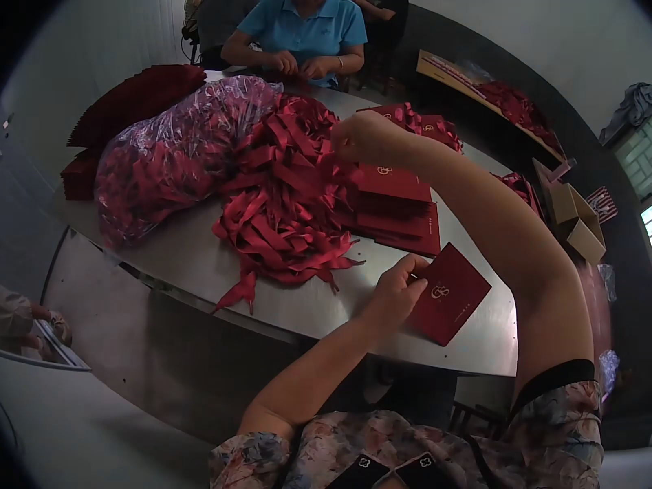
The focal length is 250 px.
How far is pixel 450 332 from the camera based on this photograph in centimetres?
38.8

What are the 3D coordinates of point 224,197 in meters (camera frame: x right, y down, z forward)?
(-0.191, -0.088, 0.437)

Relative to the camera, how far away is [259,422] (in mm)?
286

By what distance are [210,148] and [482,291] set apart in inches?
21.70

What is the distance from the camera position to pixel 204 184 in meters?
0.41

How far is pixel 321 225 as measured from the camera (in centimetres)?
43.1

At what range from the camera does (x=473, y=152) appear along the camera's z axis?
2.181 feet

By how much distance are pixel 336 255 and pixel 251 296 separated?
16.0 centimetres

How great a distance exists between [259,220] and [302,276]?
114 millimetres

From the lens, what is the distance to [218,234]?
0.39 m

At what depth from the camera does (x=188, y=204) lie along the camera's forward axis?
424mm

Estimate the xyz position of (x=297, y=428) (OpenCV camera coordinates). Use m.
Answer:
(-0.050, 0.274, 0.301)

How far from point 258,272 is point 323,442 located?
0.895ft

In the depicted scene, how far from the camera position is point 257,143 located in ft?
1.39

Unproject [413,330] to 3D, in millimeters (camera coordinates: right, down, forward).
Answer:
(151, 149, 397)

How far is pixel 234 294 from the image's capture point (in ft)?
1.22
